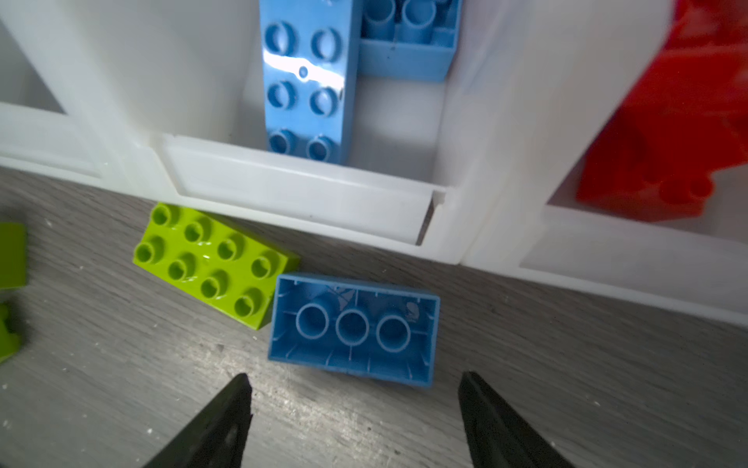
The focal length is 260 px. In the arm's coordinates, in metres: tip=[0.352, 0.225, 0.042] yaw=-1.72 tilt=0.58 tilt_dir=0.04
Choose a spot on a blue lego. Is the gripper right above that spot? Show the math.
Blue lego: pixel (351, 327)
Spot straight below the gripper: (357, 377)
Gap right in the picture ≈ -0.004 m
Gap up in the picture ≈ 0.017 m
Picture right, in the arm's axes = (cos(yaw), sin(yaw)) = (cos(-1.72), sin(-1.72)) = (-0.149, -0.989)
Picture up, in the arm's axes = (-sin(yaw), cos(yaw)) = (0.989, -0.149)
Move = gap right × picture right + gap up × picture up = -0.004 × (-0.149, -0.989) + 0.017 × (0.989, -0.149) = (0.017, 0.001) m
Goal = tip + move = (0.352, 0.225) + (0.017, 0.001) = (0.369, 0.226) m
Length of the move = √(0.017² + 0.001²) = 0.017 m
Lined up (within 0.02 m)? 0.017 < 0.02, so yes
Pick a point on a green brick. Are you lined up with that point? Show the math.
Green brick: pixel (196, 250)
Spot straight below the gripper: (357, 377)
Gap right in the picture ≈ -0.070 m
Gap up in the picture ≈ 0.046 m
Picture right, in the arm's axes = (cos(yaw), sin(yaw)) = (cos(-1.72), sin(-1.72)) = (-0.149, -0.989)
Picture up, in the arm's axes = (-sin(yaw), cos(yaw)) = (0.989, -0.149)
Move = gap right × picture right + gap up × picture up = -0.070 × (-0.149, -0.989) + 0.046 × (0.989, -0.149) = (0.056, 0.062) m
Goal = tip + move = (0.352, 0.225) + (0.056, 0.062) = (0.408, 0.287) m
Length of the move = √(0.056² + 0.062²) = 0.084 m
Lined up (within 0.02 m)? 0.084 ≥ 0.02, so no
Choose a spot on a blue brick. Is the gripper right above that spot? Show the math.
Blue brick: pixel (406, 51)
Spot straight below the gripper: (357, 377)
Gap right in the picture ≈ 0.020 m
Gap up in the picture ≈ 0.119 m
Picture right, in the arm's axes = (cos(yaw), sin(yaw)) = (cos(-1.72), sin(-1.72)) = (-0.149, -0.989)
Picture up, in the arm's axes = (-sin(yaw), cos(yaw)) = (0.989, -0.149)
Move = gap right × picture right + gap up × picture up = 0.020 × (-0.149, -0.989) + 0.119 × (0.989, -0.149) = (0.115, -0.038) m
Goal = tip + move = (0.352, 0.225) + (0.115, -0.038) = (0.467, 0.187) m
Length of the move = √(0.115² + (-0.038)²) = 0.121 m
Lined up (within 0.02 m)? 0.121 ≥ 0.02, so no
